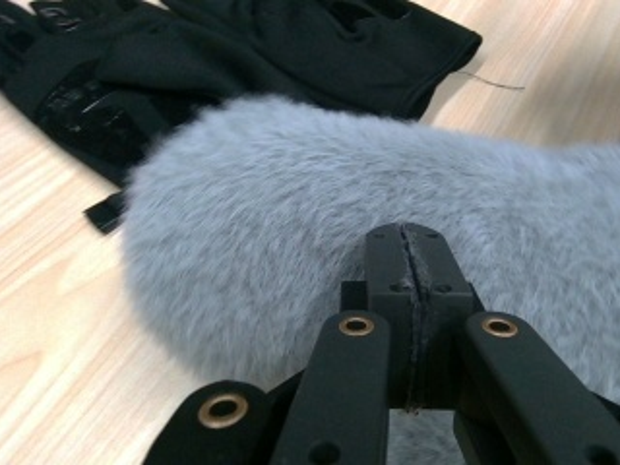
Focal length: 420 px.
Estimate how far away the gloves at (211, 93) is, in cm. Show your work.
True size ≈ 21.0 cm
Edge pixels: (4, 93), (433, 93)
Size in the image = 433 - 4 = 429 px
Depth = focal length × true size / size in the image = 420 × 21.0 / 429 = 20.6 cm
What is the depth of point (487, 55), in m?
0.24
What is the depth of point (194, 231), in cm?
10.0
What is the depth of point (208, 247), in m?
0.10
